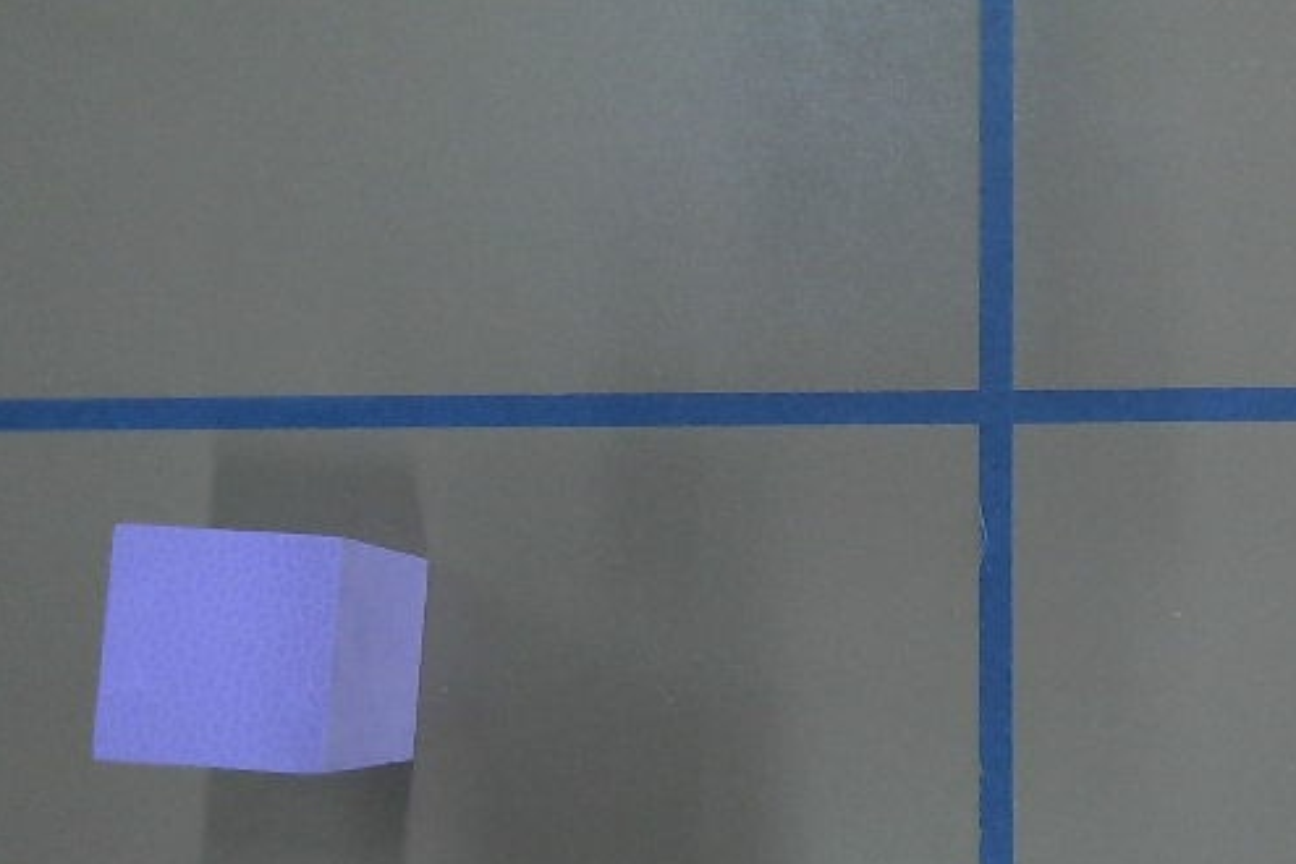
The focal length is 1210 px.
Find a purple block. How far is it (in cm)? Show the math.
Location: (263, 653)
Edges: (253, 768), (269, 532)
Span in pixels = √((269 - 253)² + (768 - 532)²) = 237 px
Actual span ≈ 6.0 cm
Distance = focal length × actual span / span in pixels = 1210 × 6.0 / 237 = 30.6 cm
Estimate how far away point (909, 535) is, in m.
0.362
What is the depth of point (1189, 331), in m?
0.362
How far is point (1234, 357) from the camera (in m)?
0.361
